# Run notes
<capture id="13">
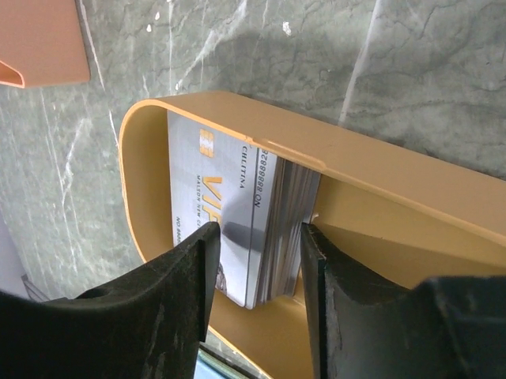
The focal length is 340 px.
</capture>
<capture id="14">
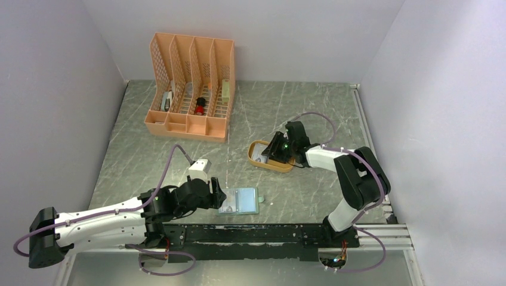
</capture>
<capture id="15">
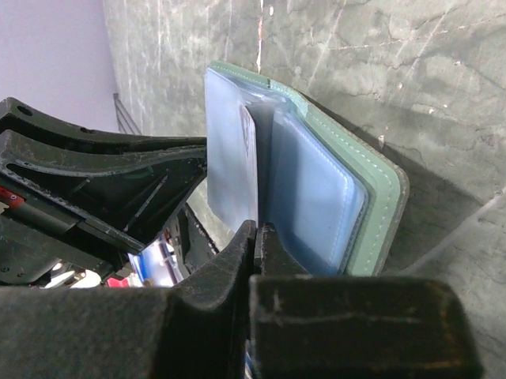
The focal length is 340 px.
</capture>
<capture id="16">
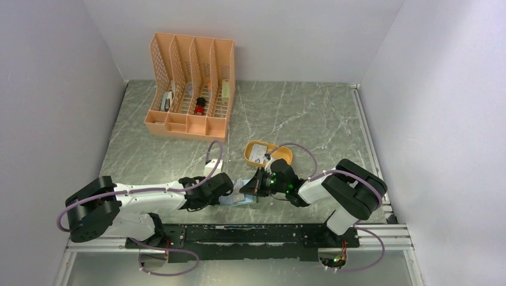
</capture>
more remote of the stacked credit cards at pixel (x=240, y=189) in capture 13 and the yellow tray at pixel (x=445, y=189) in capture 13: The stacked credit cards.
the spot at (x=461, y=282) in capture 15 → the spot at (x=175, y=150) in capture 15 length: 17 cm.
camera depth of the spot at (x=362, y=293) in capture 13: 7 cm.
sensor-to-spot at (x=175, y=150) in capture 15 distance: 21 cm.
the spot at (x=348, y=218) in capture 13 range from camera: 14 cm.
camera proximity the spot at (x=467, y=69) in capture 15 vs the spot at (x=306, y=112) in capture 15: The spot at (x=467, y=69) in capture 15.
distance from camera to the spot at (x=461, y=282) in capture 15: 10 cm.
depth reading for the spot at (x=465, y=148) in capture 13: 10 cm.
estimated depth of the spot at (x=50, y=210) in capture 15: 18 cm.
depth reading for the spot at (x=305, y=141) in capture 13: 11 cm.
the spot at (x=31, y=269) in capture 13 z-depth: 62 cm.
